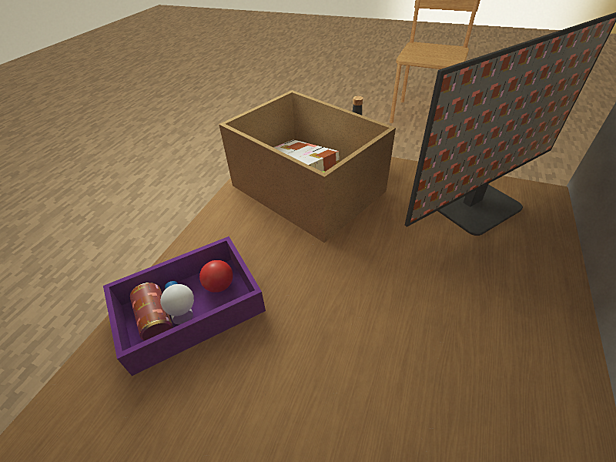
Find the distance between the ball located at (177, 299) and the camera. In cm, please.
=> 72.8
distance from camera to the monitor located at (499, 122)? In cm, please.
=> 83.9
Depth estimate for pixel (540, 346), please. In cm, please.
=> 74.3
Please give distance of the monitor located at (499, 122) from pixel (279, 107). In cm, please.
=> 64.5
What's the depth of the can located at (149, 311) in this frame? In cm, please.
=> 75.4
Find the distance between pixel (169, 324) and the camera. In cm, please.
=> 76.0
